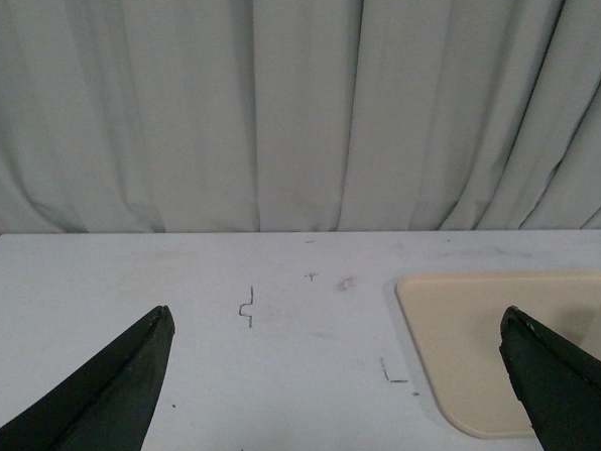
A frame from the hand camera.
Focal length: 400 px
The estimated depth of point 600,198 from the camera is 61 cm.
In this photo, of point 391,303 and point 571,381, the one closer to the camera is point 571,381.
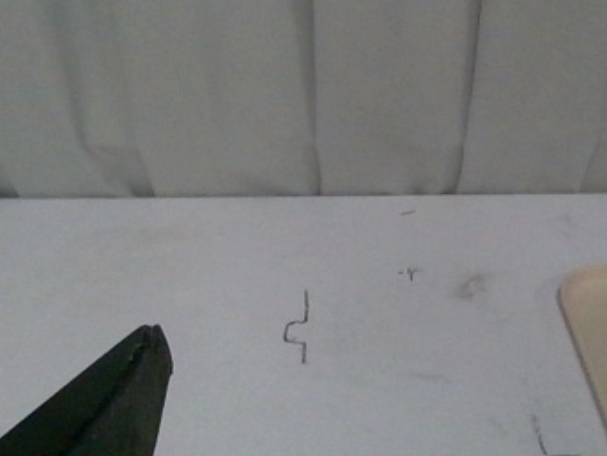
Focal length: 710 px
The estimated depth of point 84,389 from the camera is 9 cm.
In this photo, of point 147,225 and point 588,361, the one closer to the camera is point 588,361.
